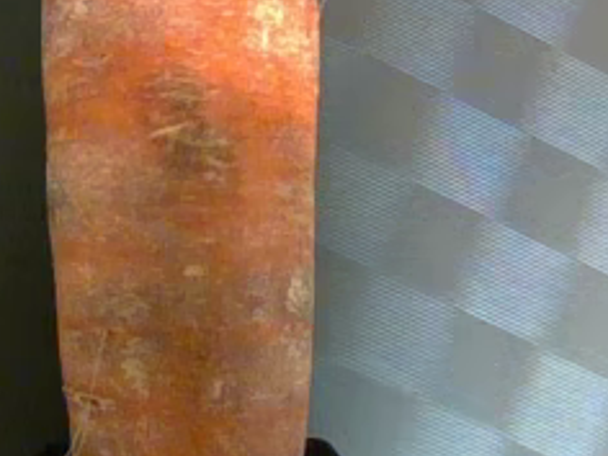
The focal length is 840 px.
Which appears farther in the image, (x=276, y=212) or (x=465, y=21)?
(x=465, y=21)

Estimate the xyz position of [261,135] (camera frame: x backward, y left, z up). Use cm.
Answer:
(-7.6, 0.4, 0.8)

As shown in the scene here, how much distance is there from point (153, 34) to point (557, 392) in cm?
7.3

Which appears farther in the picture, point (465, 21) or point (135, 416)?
point (465, 21)

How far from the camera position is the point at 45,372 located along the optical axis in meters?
0.097

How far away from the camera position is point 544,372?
11.5 centimetres

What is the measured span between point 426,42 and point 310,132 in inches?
1.44

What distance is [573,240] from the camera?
0.117 metres

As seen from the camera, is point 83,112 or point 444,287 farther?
point 444,287

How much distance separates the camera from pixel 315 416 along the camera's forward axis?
0.106 metres

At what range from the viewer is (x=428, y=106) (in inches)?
4.40

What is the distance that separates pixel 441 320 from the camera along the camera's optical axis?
11.1 centimetres

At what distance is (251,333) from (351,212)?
3.6 cm

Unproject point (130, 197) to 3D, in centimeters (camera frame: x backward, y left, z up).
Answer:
(-7.3, 1.6, 0.3)

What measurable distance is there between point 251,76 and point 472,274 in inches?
1.96

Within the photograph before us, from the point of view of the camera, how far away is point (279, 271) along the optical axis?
7.8cm

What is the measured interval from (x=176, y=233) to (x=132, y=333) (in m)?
0.010

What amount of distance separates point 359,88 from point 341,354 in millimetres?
34

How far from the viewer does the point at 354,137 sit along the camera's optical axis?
0.357 ft

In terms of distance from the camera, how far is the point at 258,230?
0.249 feet

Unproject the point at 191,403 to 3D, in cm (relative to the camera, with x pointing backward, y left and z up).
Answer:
(-7.5, 1.0, -1.6)
